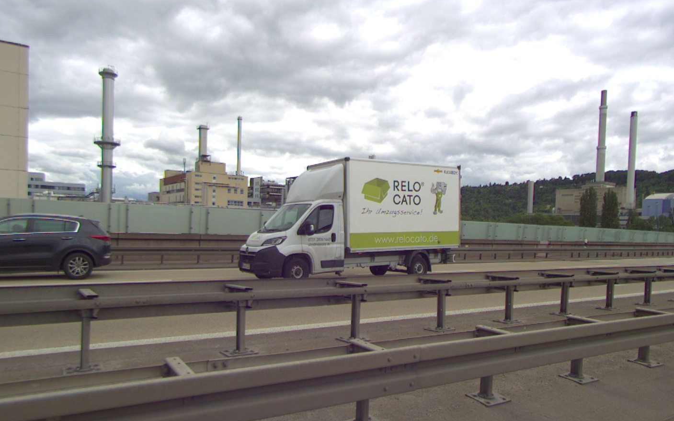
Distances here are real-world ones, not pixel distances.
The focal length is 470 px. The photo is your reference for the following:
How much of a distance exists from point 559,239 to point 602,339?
32043 millimetres

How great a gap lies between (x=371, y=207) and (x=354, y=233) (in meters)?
0.88

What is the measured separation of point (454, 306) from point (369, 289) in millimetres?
3187

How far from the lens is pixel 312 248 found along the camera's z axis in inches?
468

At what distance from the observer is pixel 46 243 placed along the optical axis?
11.6 meters

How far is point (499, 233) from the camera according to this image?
2923cm

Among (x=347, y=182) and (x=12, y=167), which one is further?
(x=12, y=167)

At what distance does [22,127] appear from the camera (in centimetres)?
3193

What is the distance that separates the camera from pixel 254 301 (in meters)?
4.78

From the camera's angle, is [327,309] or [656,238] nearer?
[327,309]

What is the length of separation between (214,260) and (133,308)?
524 inches

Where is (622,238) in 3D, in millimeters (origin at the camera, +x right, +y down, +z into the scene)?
(23847, 2313, 39906)

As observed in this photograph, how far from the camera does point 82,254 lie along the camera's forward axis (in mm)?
12073

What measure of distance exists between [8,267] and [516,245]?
2512 centimetres

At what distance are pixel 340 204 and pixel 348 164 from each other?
1960 millimetres

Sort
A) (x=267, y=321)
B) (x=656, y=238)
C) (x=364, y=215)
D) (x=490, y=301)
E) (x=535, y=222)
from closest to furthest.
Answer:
(x=267, y=321)
(x=490, y=301)
(x=364, y=215)
(x=535, y=222)
(x=656, y=238)

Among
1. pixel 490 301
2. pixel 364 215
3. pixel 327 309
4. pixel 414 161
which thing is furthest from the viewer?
pixel 414 161

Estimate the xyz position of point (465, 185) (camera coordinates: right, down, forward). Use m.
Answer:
(4.04, -0.74, 14.95)

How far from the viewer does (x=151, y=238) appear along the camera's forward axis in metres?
13.1

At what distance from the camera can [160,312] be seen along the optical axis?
4380 millimetres

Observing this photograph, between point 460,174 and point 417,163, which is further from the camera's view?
point 460,174

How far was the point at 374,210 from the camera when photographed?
12999 millimetres

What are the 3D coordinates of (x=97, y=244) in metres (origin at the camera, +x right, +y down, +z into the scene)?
(-6.34, 0.87, 12.26)
